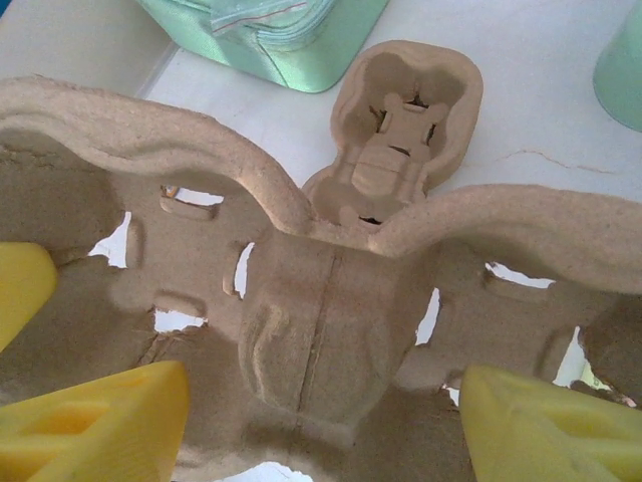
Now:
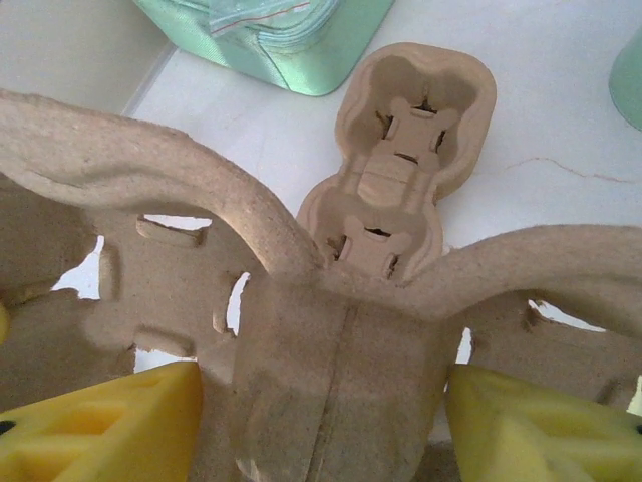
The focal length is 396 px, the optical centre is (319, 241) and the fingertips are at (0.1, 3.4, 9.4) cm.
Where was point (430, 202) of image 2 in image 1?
[420, 190]
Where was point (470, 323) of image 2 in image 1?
[438, 284]
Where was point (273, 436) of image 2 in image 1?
[275, 356]
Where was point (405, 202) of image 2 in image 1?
[397, 191]
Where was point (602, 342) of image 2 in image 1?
[544, 297]
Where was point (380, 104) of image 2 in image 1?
[374, 99]
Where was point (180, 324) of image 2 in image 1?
[194, 288]
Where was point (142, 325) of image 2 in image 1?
[162, 290]
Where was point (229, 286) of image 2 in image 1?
[237, 254]
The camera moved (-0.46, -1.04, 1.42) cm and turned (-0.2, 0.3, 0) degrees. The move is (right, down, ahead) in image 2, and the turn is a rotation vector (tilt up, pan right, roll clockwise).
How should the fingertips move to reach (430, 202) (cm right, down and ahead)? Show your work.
Match in image 1: (420, 190)
Lens distortion: small
Without the rotation = (420, 190) rotated by (0.2, -0.3, 0) degrees = (418, 189)
Shift in y = 189 - 202 = -13 px
Pixels from centre = 189 - 241 = -52 px
Depth = (focal length * move down - pixels from centre * move ahead) / shift = (396 * (-1.04) - (-52) * 1.42) / (-13) = (-411.84 - (-73.84)) / (-13) = -338 / (-13) = 26.0 cm
Right of the camera = (x - centre x) * depth / focal length = (430 - 319) * 26.0 / 396 = 7.3 cm
Down from the camera = (y - centre y) * depth / focal length = (202 - 241) * 26.0 / 396 = -2.6 cm
From the fingertips = (right, down, depth) - fingertips = (7.3, -2.6, 26.0) - (0.1, 3.4, 9.4) = (7.2, -6.0, 16.6) cm
Is that point where the fingertips would close? no
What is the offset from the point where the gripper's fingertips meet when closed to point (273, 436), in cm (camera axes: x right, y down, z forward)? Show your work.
Match in image 1: (275, 356)
Lens distortion: small
Without the rotation = (275, 356) rotated by (0.2, -0.3, 0) degrees = (273, 355)
Shift in y = 355 - 436 = -81 px
Pixels from centre = 355 - 241 = 114 px
Depth = (focal length * move down - pixels from centre * move ahead) / shift = (396 * (-1.04) - 114 * 1.42) / (-81) = (-411.84 - 161.88) / (-81) = -573.72 / (-81) = 7.1 cm
Right of the camera = (x - centre x) * depth / focal length = (273 - 319) * 7.1 / 396 = -0.8 cm
Down from the camera = (y - centre y) * depth / focal length = (436 - 241) * 7.1 / 396 = 3.5 cm
From the fingertips = (right, down, depth) - fingertips = (-0.8, 3.5, 7.1) - (0.1, 3.4, 9.4) = (-0.9, 0.1, -2.3) cm
Is that point where the fingertips would close? yes
